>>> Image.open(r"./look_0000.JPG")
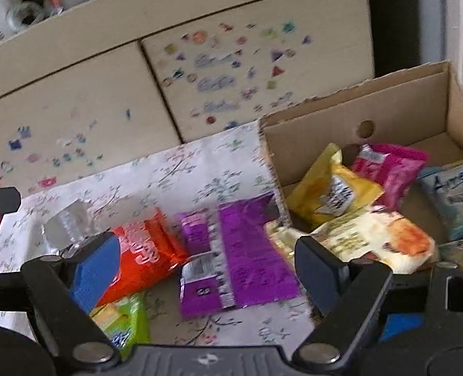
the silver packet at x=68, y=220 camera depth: 15.2in
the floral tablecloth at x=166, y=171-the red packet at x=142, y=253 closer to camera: the red packet
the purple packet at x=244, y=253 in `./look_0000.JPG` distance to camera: 11.8in
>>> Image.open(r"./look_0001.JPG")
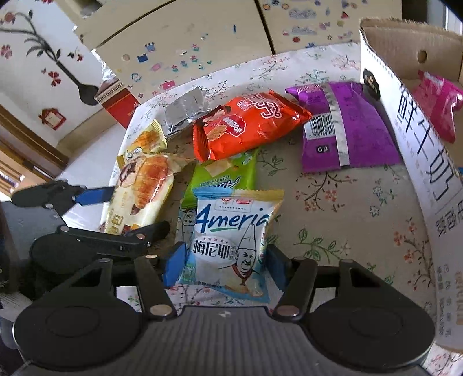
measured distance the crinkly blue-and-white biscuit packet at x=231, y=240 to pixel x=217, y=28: 12.0in
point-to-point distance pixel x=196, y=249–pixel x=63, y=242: 3.7in
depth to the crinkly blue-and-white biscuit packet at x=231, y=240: 5.1in
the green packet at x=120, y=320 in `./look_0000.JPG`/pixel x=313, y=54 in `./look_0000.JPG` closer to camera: the green packet at x=120, y=320 in `./look_0000.JPG`
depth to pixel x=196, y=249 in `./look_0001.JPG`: 5.3in
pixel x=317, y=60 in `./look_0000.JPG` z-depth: 17.0in
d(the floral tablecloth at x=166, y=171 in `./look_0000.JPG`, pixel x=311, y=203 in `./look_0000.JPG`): 8.1in
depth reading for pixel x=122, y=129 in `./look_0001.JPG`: 36.1in
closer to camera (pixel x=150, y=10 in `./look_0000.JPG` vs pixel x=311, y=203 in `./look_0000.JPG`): pixel x=311, y=203 in `./look_0000.JPG`
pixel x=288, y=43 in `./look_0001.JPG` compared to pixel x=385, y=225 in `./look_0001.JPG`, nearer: pixel x=385, y=225 in `./look_0001.JPG`
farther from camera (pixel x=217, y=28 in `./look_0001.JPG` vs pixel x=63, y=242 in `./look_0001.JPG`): pixel x=217, y=28 in `./look_0001.JPG`
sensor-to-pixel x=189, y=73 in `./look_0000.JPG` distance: 16.3in
